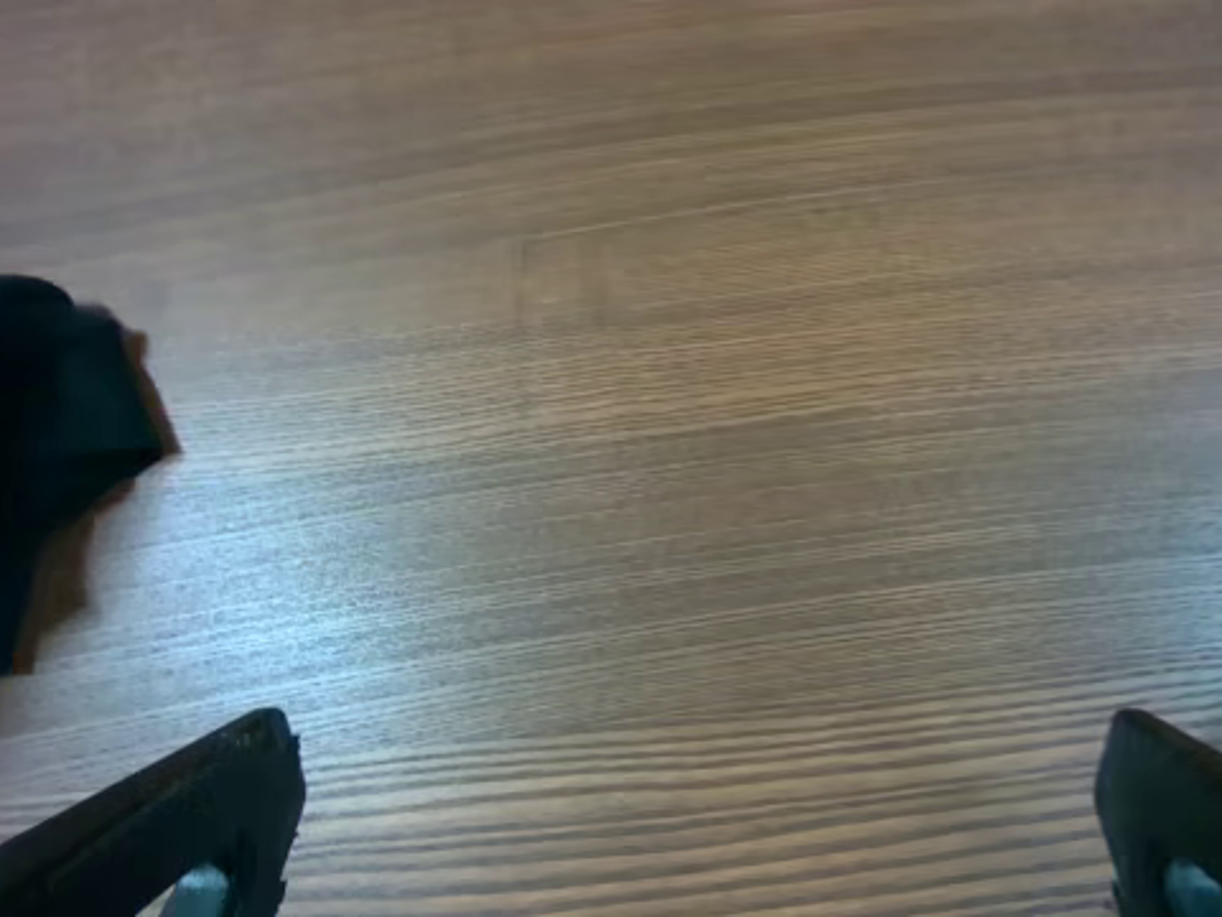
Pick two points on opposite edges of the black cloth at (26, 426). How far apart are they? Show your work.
True size ≈ 13.6 cm
Edge pixels: (26, 278), (26, 610)
Apparent size = 610 − 278 = 332 px
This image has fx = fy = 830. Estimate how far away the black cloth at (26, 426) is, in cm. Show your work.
Distance from the camera = focal length × true size / apparent size = 830 × 13.6 / 332 = 34.0 cm
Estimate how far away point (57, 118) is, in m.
0.41
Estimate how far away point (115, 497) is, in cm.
34.9
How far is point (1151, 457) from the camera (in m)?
0.36
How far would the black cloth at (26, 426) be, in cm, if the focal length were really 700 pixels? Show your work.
Distance from the camera = focal length × true size / apparent size = 700 × 13.6 / 332 = 28.7 cm
